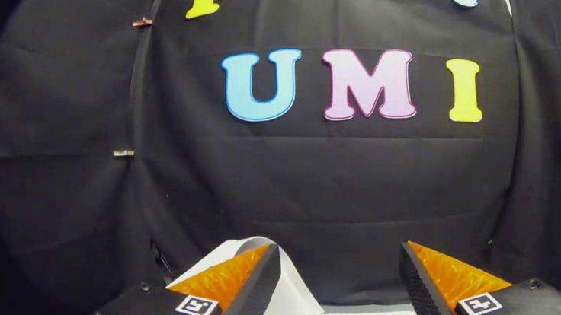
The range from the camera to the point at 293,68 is 90.8 cm.
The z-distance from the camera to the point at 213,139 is 101.3 cm.
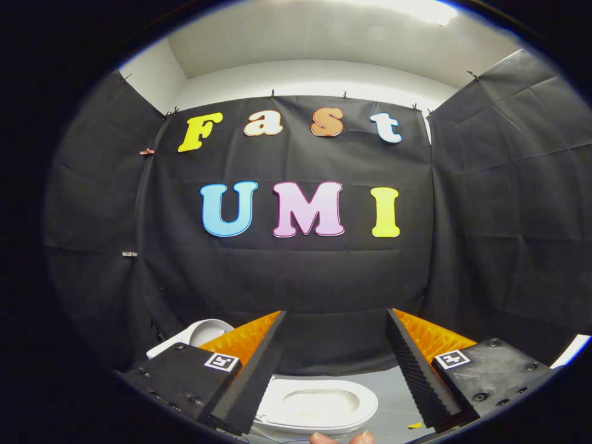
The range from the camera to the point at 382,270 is 95.8 cm.
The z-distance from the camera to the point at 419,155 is 96.8 cm.
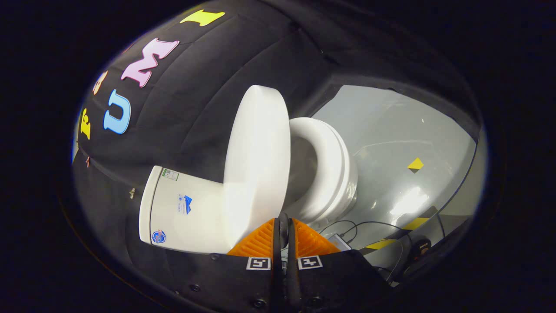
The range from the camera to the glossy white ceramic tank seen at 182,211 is 34.3 cm.
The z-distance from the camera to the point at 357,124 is 84.2 cm.
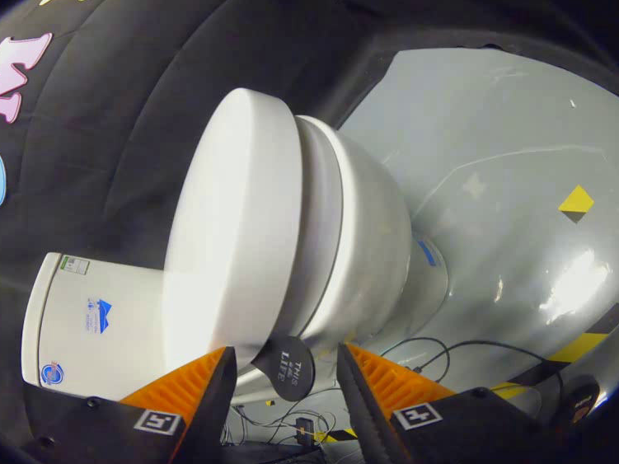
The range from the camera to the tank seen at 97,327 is 34.0 cm.
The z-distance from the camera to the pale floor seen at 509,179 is 47.9 cm.
